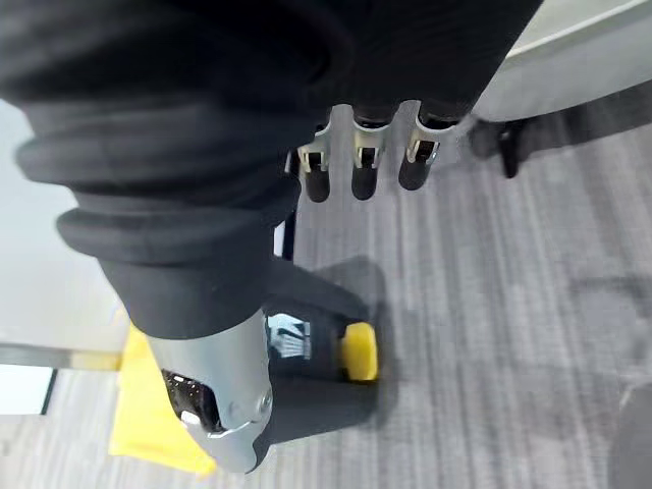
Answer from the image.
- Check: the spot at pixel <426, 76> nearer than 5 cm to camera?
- no
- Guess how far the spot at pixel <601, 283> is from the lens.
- 50.6 cm
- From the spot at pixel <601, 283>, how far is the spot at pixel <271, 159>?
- 65.9 cm
